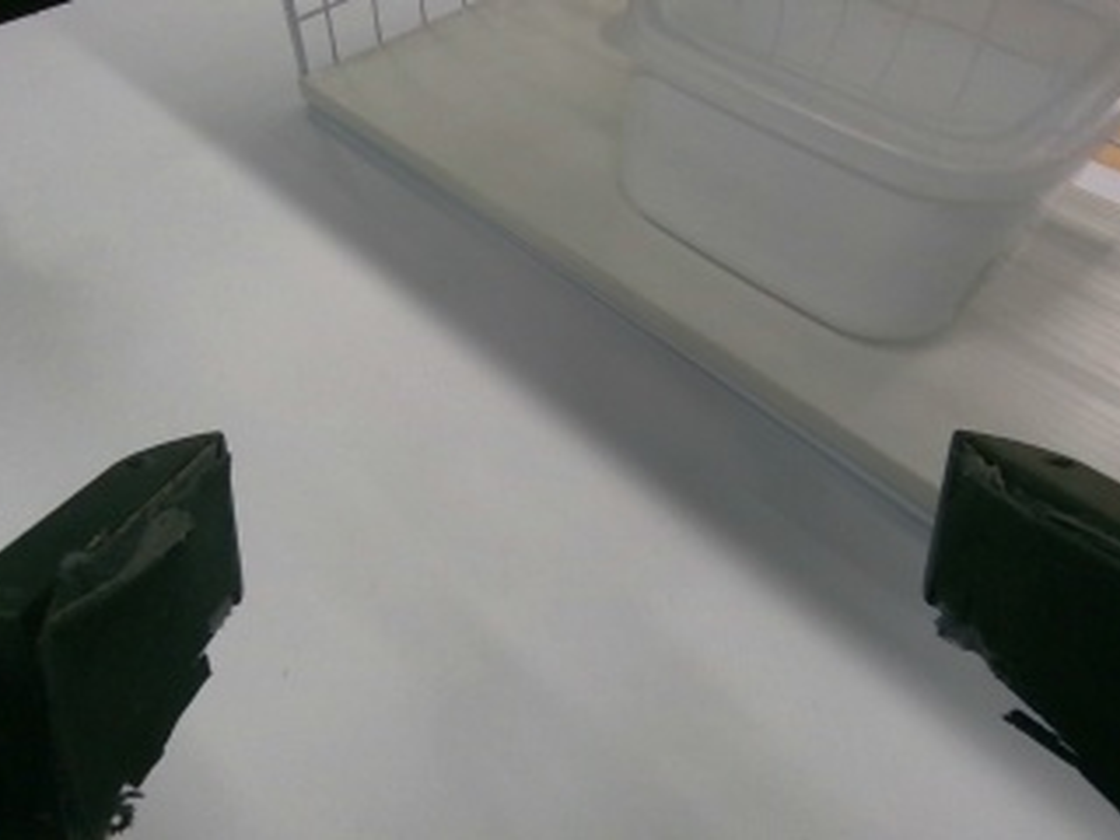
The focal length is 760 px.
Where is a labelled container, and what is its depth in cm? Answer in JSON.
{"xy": [855, 131], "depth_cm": 18.0}
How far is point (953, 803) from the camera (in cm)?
16.1
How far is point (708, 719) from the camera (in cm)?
17.3
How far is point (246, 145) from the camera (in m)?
0.31
